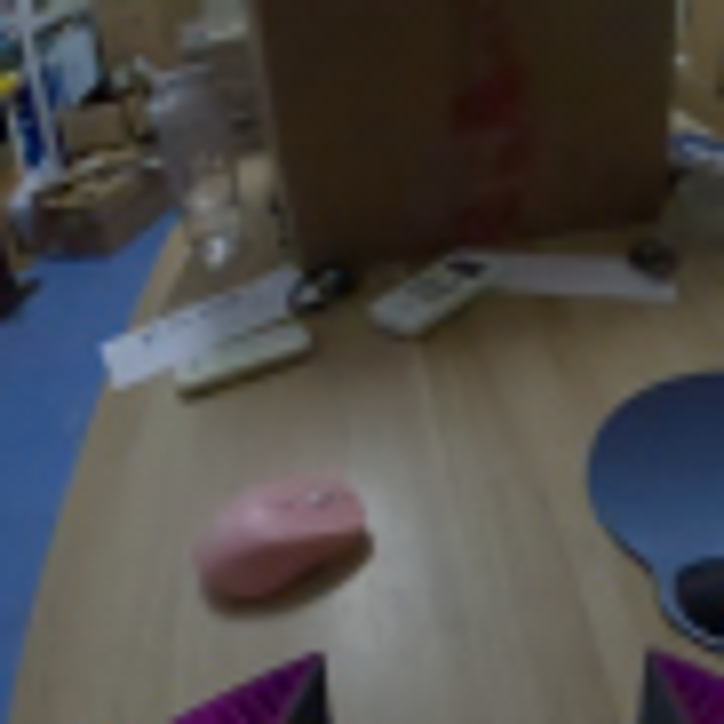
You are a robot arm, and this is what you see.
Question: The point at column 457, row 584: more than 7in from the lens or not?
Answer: yep

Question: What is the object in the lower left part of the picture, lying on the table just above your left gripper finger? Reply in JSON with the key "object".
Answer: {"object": "pink computer mouse"}

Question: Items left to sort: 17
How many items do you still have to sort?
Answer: 17 items

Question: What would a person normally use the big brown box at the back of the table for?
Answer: It is normally used for storing or shipping things.

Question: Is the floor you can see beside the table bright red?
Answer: No, the floor beside the table is blue.

